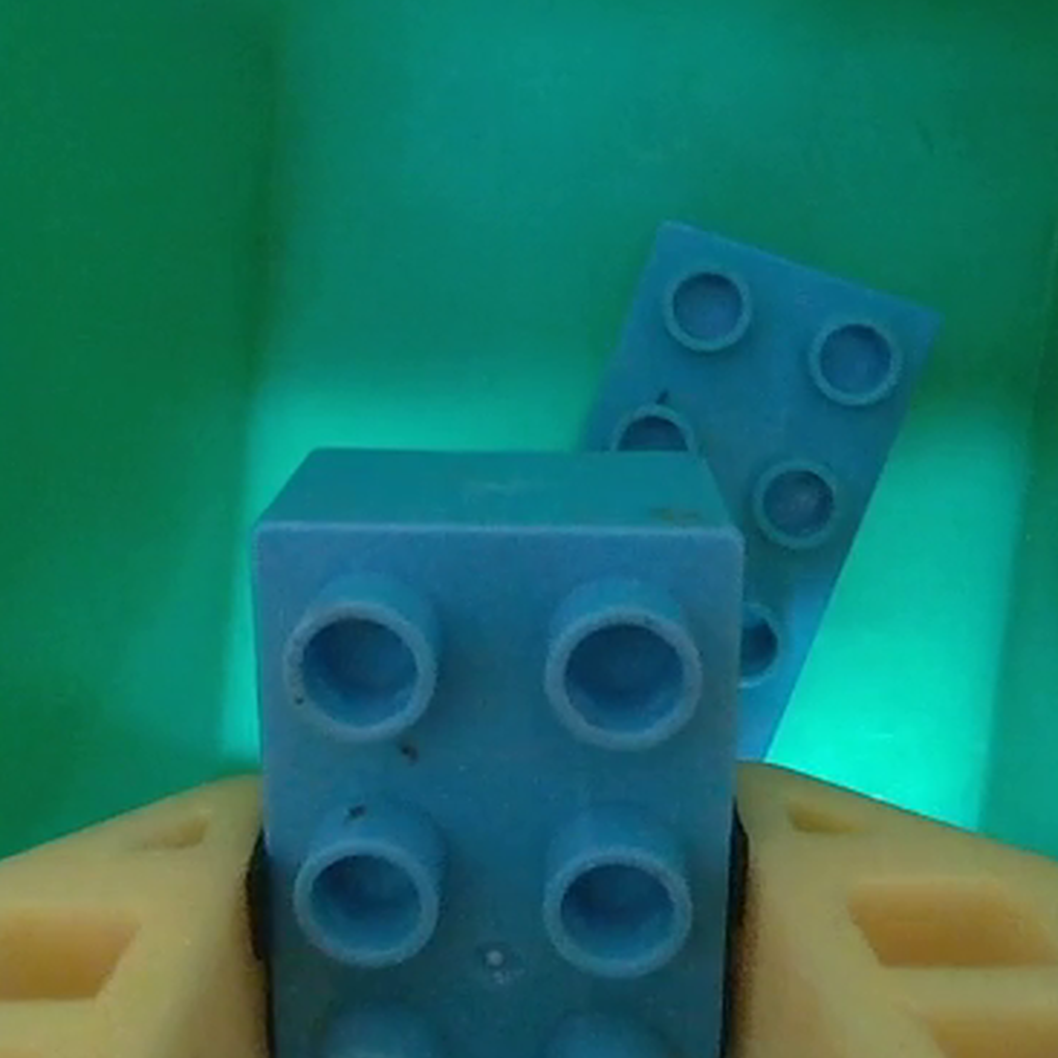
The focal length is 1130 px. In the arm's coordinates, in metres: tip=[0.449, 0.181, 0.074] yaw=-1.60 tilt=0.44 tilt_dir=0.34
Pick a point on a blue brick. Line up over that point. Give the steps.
Blue brick: pixel (501, 773)
Spot straight below the gripper: (494, 822)
Error right in the picture: about 0.004 m
Error up in the picture: about 0.011 m
Picture right, in the arm's axes = (cos(yaw), sin(yaw)) = (cos(-1.60), sin(-1.60)) = (-0.029, -1.000)
Picture up, in the arm's axes = (-sin(yaw), cos(yaw)) = (1.000, -0.029)
Move = error right * picture right + error up * picture up = 0.004 * (-0.029, -1.000) + 0.011 * (1.000, -0.029) = (0.011, -0.004) m
New position = tip + move = (0.449, 0.181) + (0.011, -0.004) = (0.460, 0.177) m
Length of the move = sqrt(0.011^2 + (-0.004)^2) = 0.012 m
Lined up to begin with (within 0.02 m)? 0.012 < 0.02, so yes
